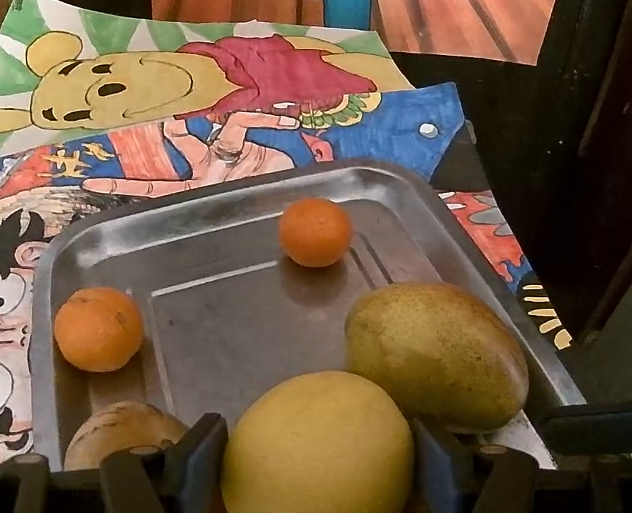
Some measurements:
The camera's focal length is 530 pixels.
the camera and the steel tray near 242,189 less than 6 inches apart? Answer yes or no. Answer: No.
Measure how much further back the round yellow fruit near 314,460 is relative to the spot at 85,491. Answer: 1.4 inches.
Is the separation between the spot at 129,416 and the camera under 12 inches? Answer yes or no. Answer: Yes.
